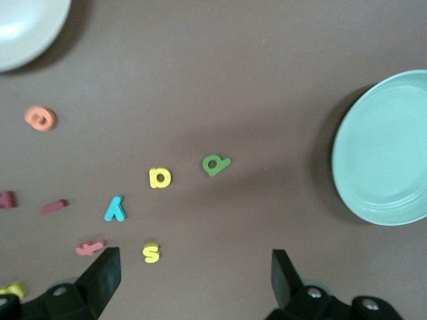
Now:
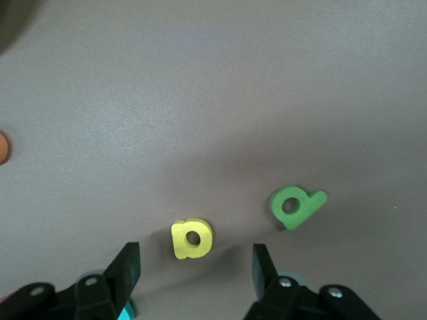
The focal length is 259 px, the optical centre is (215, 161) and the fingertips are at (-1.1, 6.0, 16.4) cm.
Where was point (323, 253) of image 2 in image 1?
[227, 189]
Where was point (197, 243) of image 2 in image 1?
[162, 180]
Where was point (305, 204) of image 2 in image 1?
[219, 164]
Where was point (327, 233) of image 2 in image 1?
[230, 179]
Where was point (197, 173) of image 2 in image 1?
[165, 143]
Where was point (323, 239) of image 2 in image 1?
[228, 182]
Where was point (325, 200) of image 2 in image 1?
[230, 162]
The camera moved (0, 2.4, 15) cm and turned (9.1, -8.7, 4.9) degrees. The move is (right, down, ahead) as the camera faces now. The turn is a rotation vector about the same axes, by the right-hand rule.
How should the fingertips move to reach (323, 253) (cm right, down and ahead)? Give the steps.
Match in image 1: (227, 189)
Lens distortion: small
With the camera's turn undone = (227, 189) rotated by (-9.1, 8.7, -4.9) degrees = (272, 230)
Shift in x = 272 − 323 = -51 px
Pixels from centre = 272 − 215 = 57 px
Depth = (focal length × move right − pixels from centre × move ahead) / shift = (259 × 0 − 57 × 15) / (-51) = (0 − 855) / (-51) = -855 / (-51) = 16.8 cm
Right of the camera ≈ 7.1 cm
Down from the camera ≈ 6.1 cm
Offset = (right, down, depth) − fingertips = (7.1, 6.1, 16.8) − (-1.1, 6.0, 16.4) = (8.2, 0.1, 0.4) cm
Between the fingers? no
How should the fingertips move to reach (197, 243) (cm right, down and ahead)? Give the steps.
Match in image 1: (162, 180)
Lens distortion: small
With the camera's turn undone = (162, 180) rotated by (-9.1, 8.7, -4.9) degrees = (205, 224)
Shift in y = 224 − 243 = -19 px
Pixels from centre = 224 − 161 = 63 px
Depth = (focal length × move down − pixels from centre × move ahead) / shift = (259 × 2.4 − 63 × 15) / (-19) = (621.6 − 945) / (-19) = -323.4 / (-19) = 17.0 cm
Right of the camera = (x − centre x) × depth / focal length = (197 − 215) × 17.0 / 259 = -1.2 cm
Down from the camera = (y − centre y) × depth / focal length = (243 − 161) × 17.0 / 259 = 5.4 cm
Offset = (right, down, depth) − fingertips = (-1.2, 5.4, 17.0) − (-1.1, 6.0, 16.4) = (-0.1, -0.6, 0.6) cm
Between the fingers? maybe
